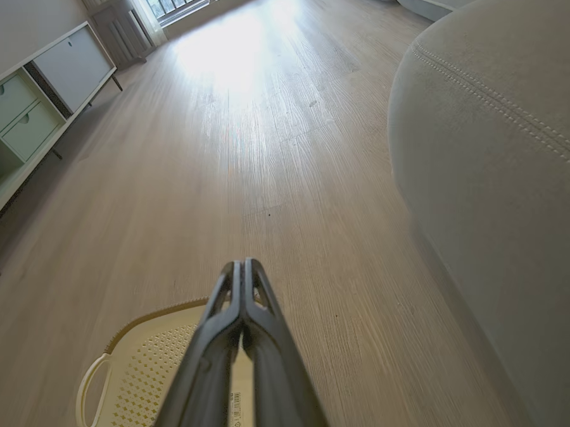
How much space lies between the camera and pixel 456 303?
520 millimetres

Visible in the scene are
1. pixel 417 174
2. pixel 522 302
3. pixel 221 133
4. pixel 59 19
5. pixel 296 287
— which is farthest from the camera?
pixel 59 19

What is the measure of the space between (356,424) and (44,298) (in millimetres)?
928

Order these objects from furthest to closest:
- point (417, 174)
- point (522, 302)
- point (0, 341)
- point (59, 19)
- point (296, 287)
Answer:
point (59, 19)
point (0, 341)
point (296, 287)
point (417, 174)
point (522, 302)

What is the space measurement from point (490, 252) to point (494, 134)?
0.105 m

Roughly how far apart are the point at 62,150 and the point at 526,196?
231.3cm

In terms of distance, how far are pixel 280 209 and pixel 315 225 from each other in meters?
0.118

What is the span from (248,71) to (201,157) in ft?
2.401

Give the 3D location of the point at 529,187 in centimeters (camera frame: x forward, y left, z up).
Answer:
(24.7, -17.4, 1.9)

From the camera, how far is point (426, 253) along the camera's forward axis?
59.7cm

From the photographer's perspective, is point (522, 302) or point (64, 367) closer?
point (522, 302)

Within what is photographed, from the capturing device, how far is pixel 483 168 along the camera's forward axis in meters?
0.293

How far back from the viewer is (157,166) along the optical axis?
121.5 cm

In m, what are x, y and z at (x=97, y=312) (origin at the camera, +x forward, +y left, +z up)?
(0.746, 0.487, -0.258)

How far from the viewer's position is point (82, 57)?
1.882 metres

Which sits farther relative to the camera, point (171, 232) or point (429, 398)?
point (171, 232)

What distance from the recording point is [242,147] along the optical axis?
109.2 cm

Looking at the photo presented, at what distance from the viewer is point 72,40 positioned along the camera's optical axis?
6.023ft

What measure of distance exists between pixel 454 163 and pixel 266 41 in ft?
6.097

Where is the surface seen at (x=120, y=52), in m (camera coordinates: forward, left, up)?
(2.920, 1.638, 1.626)

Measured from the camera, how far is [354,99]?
1064 millimetres

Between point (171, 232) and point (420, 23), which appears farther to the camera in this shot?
point (420, 23)

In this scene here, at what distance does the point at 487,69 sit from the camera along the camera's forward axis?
12.21 inches
